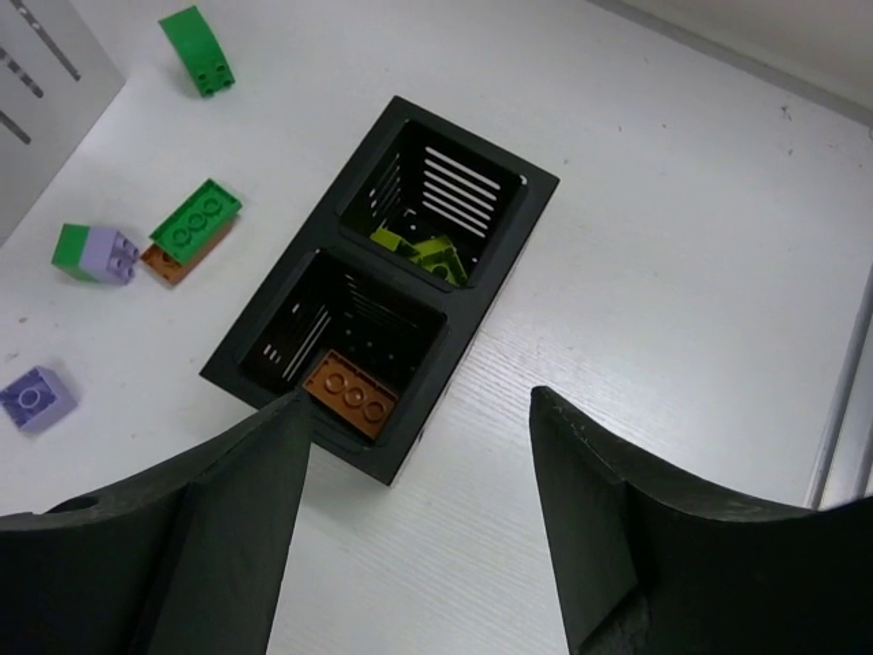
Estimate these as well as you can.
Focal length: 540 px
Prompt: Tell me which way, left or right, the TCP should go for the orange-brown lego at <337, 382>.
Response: Left.

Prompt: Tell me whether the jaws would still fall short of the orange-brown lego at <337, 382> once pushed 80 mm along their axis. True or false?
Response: True.

